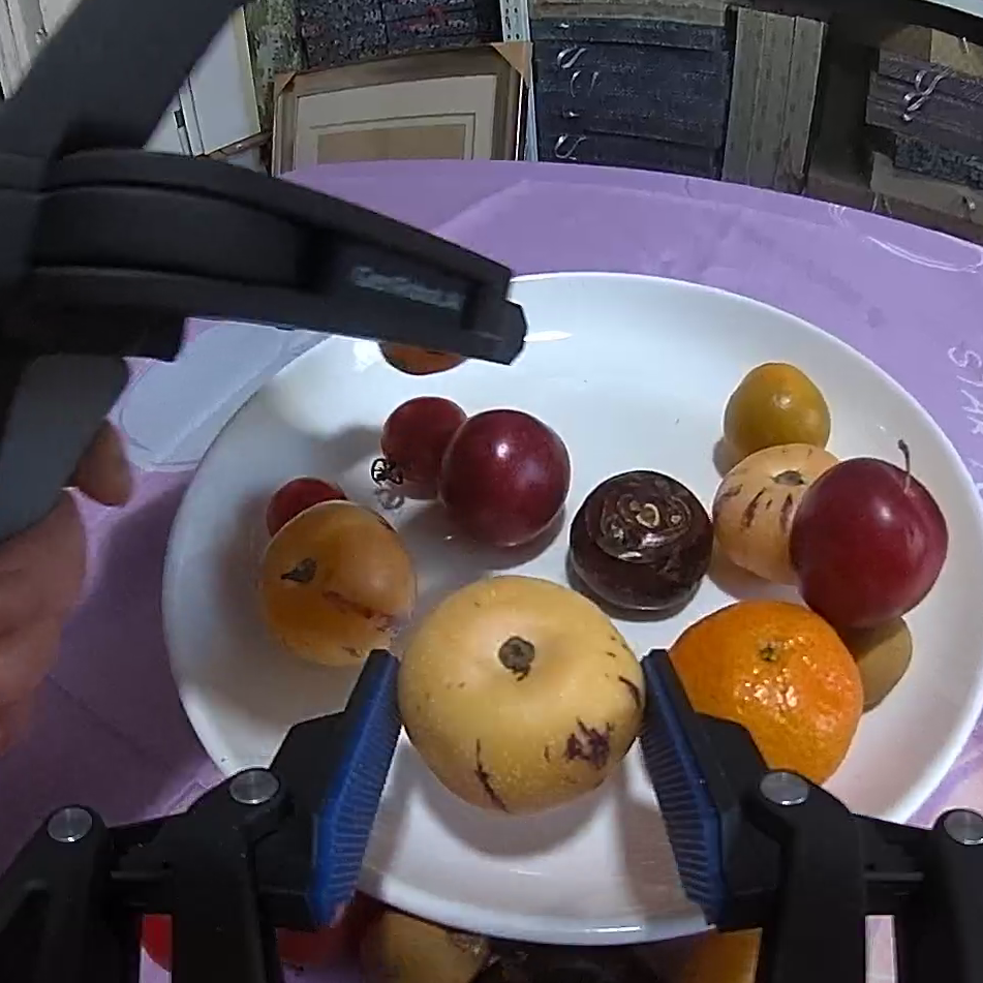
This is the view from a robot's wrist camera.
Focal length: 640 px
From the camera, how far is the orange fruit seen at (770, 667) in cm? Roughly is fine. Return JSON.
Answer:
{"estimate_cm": 12}
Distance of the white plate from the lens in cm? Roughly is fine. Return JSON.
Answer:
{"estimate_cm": 26}
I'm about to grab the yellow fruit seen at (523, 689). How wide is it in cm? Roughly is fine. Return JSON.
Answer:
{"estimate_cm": 4}
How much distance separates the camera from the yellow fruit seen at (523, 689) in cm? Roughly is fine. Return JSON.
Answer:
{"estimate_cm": 10}
